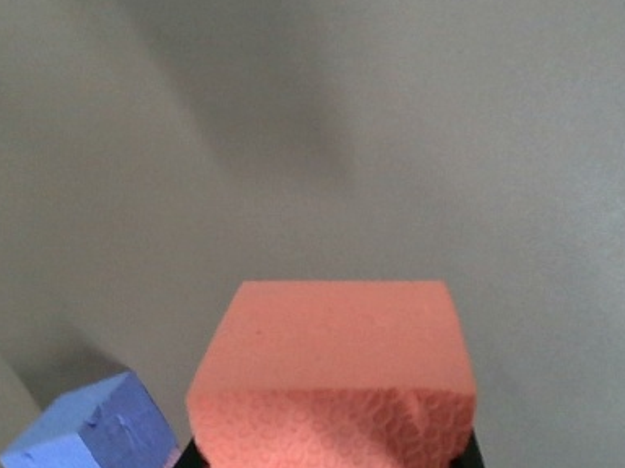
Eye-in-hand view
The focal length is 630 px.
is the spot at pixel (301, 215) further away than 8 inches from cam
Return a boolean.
true
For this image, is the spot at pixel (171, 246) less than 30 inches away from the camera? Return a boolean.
true
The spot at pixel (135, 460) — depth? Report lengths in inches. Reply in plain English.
Roughly 15.2 inches.
